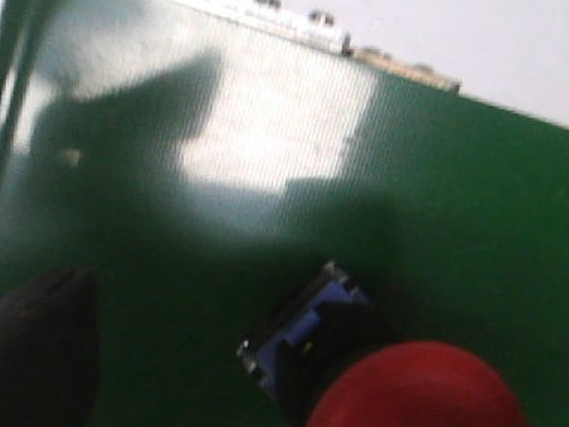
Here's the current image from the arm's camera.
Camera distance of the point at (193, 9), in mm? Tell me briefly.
Maybe 172mm.

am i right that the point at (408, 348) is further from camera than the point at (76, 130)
No.

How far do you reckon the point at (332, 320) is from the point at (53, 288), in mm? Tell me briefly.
Estimated: 83mm.

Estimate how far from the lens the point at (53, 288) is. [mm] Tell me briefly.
Approximately 96mm.

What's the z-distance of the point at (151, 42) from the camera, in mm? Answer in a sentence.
The point at (151, 42) sits about 171mm away.

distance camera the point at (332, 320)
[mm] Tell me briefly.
Depth: 167mm.

